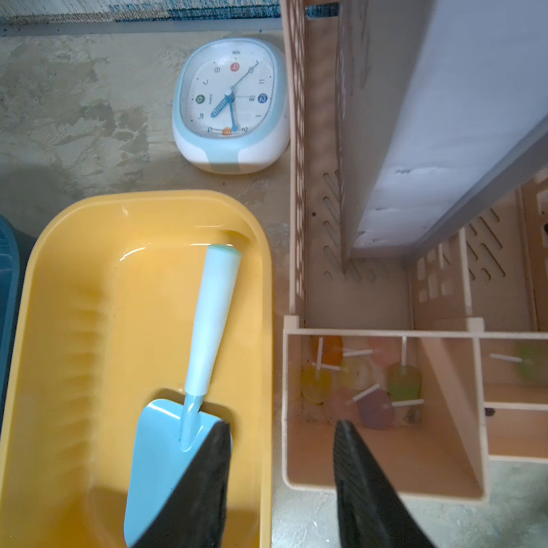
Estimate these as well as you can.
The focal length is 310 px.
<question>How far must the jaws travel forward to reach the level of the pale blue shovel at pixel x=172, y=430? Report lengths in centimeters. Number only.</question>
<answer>8.8</answer>
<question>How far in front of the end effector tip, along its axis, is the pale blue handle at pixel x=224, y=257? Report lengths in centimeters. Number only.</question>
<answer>13.8</answer>
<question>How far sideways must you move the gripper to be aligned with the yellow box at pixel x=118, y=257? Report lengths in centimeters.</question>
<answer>13.8 left</answer>
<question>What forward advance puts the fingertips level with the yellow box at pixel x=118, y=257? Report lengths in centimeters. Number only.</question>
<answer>17.1</answer>
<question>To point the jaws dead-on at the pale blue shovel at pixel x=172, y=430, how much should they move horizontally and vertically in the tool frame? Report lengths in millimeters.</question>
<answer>80 left, 108 down</answer>
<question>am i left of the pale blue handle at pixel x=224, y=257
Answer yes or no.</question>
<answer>No</answer>
